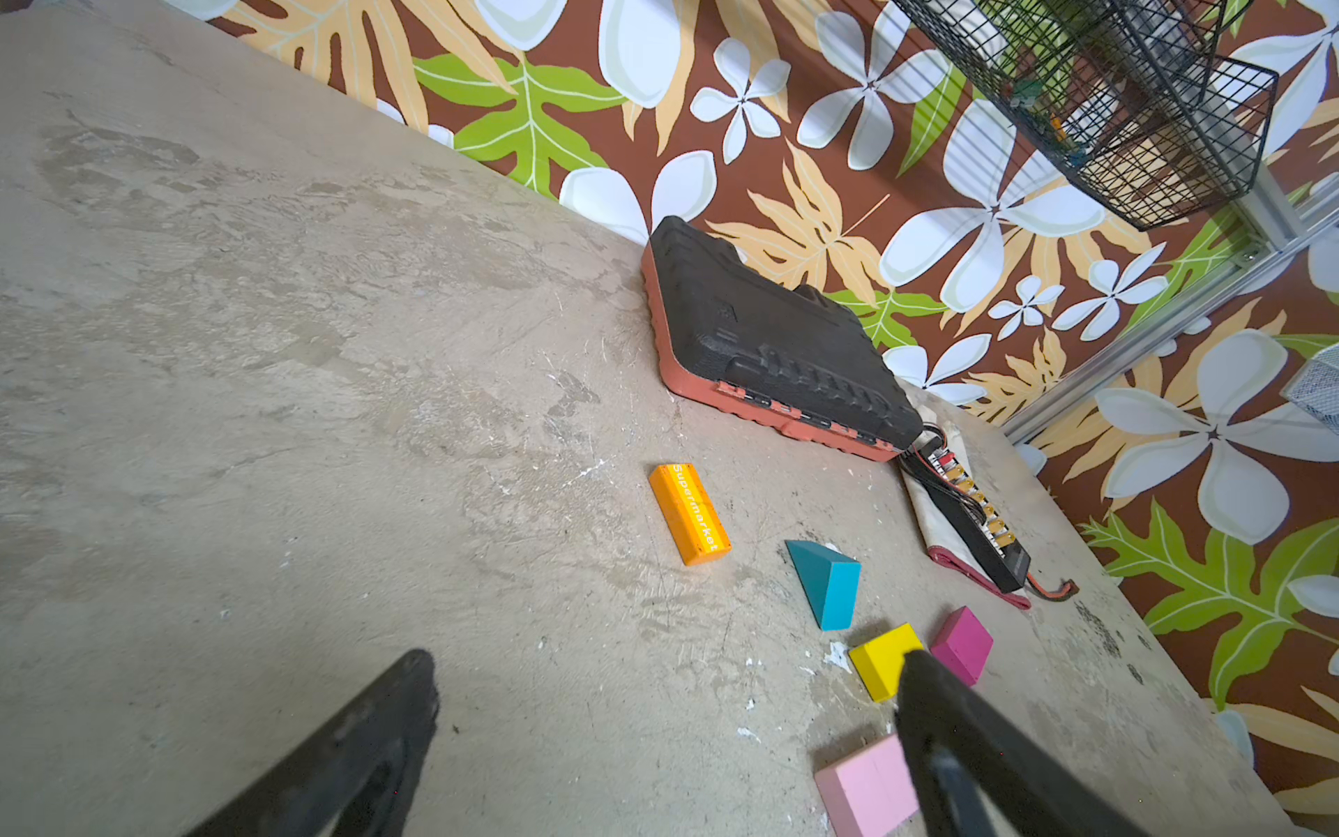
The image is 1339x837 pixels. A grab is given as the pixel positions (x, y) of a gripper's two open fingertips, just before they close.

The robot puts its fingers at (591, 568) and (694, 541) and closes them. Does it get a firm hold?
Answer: No

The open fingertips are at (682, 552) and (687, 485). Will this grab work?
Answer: No

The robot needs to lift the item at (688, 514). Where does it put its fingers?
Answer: [[638, 526], [733, 524]]

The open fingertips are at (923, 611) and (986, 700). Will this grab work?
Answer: Yes

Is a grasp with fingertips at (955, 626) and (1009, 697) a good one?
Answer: No

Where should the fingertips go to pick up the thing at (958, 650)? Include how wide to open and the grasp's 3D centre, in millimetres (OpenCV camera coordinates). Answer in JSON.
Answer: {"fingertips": [[930, 612], [984, 681]], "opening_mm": 52, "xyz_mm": [215, 161, 346]}

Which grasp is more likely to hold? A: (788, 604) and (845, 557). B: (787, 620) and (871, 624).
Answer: A

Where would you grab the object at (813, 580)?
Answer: [[780, 571], [863, 589]]

